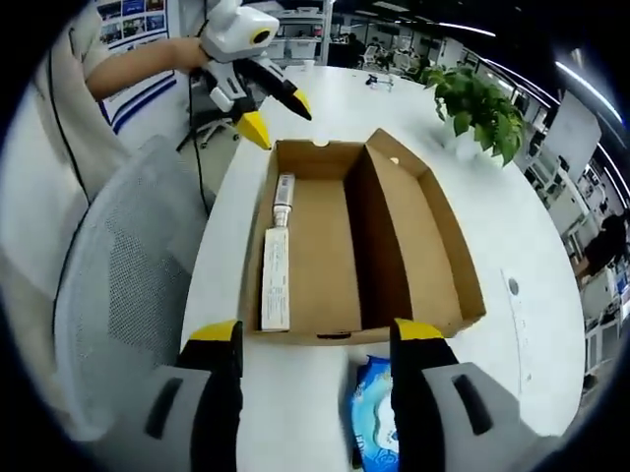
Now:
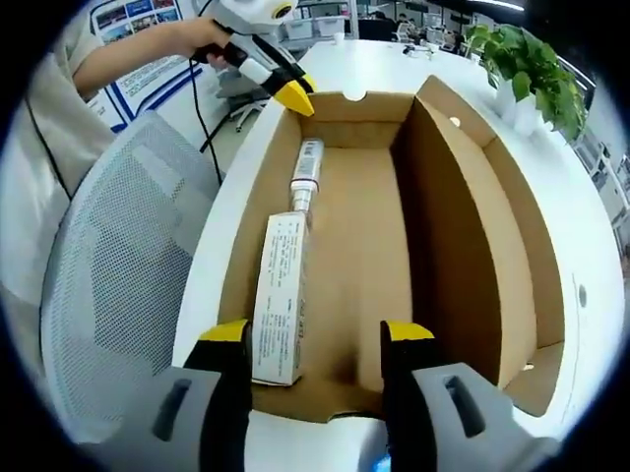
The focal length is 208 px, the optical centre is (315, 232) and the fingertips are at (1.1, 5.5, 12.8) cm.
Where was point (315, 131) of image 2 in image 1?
[289, 166]
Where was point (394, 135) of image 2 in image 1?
[347, 170]
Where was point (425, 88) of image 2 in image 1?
[373, 138]
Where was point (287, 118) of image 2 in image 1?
[272, 157]
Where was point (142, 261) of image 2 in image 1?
[149, 264]
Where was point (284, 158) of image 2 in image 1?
[271, 190]
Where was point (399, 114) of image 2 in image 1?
[351, 156]
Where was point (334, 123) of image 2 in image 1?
[303, 160]
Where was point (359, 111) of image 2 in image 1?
[322, 153]
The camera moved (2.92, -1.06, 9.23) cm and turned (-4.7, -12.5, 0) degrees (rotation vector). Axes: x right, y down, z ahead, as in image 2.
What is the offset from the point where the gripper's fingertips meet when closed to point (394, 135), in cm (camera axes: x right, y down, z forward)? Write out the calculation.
Same point in image 1: (347, 170)
Lens distortion: too large to triangulate
Estimated depth: about 24.2 cm
Right of the camera: about 10.5 cm
Down from the camera: about -13.0 cm
From the fingertips = (right, down, depth) - fingertips = (10.5, -13.0, 24.2) - (1.1, 5.5, 12.8) = (9.4, -18.5, 11.4) cm
Would the fingertips close on that exact spot? no
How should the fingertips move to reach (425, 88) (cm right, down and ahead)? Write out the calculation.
Same point in image 1: (373, 138)
Lens distortion: too large to triangulate
Estimated depth: about 18.0 cm
Right of the camera: about 13.3 cm
Down from the camera: about -17.4 cm
From the fingertips = (right, down, depth) - fingertips = (13.3, -17.4, 18.0) - (1.1, 5.5, 12.8) = (12.2, -22.9, 5.2) cm
Would the fingertips close on that exact spot? no
